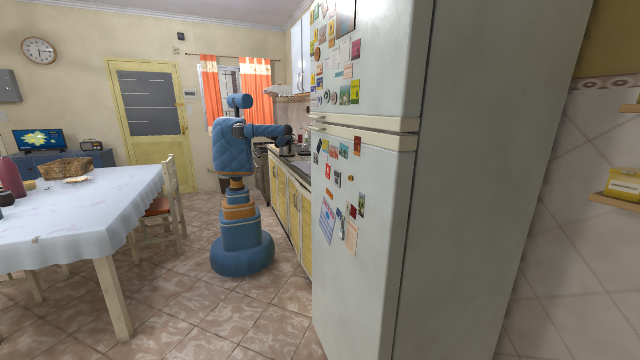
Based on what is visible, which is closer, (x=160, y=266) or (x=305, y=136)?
(x=160, y=266)

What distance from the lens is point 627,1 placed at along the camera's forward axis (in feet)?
2.282

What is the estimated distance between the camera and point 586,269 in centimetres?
83.6

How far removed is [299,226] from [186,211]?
6.926ft

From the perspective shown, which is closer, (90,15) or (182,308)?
(182,308)

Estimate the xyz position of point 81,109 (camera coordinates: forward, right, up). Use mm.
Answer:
(3206, -3167, 936)

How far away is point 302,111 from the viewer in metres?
3.490

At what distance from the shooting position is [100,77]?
319.1 cm

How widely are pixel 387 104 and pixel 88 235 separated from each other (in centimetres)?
152.8

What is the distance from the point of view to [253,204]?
2.049 meters

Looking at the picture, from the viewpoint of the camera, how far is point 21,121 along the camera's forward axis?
302.6cm

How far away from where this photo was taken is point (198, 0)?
112.93 inches

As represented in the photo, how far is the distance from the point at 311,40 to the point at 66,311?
94.04 inches

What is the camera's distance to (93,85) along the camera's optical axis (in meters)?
3.186

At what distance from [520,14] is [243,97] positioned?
64.20 inches

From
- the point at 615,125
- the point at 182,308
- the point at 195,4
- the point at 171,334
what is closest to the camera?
the point at 615,125

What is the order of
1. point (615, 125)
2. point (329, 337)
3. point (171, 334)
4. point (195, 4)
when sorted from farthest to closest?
point (195, 4) > point (171, 334) > point (329, 337) > point (615, 125)

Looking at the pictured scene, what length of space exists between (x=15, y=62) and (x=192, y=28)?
2.040 m

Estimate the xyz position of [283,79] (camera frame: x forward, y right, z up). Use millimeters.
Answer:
(4054, -613, 1688)

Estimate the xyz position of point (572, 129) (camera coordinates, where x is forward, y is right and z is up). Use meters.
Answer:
(0.831, 0.869, 0.174)

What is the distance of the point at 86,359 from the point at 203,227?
1559 mm

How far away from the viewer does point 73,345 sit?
1.443 meters
